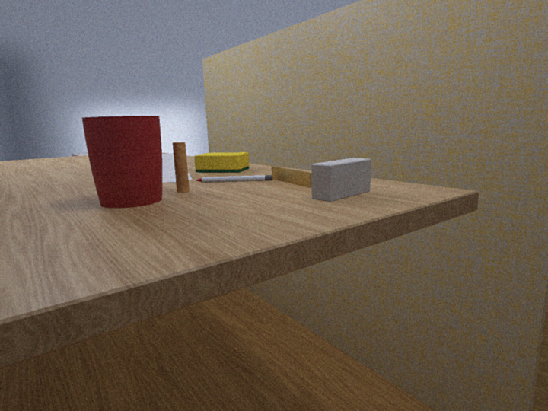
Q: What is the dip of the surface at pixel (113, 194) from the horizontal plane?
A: 84°
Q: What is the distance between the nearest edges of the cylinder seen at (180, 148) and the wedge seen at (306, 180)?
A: 0.169 m
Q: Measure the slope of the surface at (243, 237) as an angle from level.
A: 0°
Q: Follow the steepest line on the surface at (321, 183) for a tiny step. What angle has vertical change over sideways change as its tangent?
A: 90°
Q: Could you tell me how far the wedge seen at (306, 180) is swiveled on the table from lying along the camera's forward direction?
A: 29°
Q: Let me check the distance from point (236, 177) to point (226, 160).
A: 0.148 m
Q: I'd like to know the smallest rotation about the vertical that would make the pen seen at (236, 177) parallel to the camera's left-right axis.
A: 1°
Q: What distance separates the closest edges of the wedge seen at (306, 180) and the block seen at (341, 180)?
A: 0.052 m
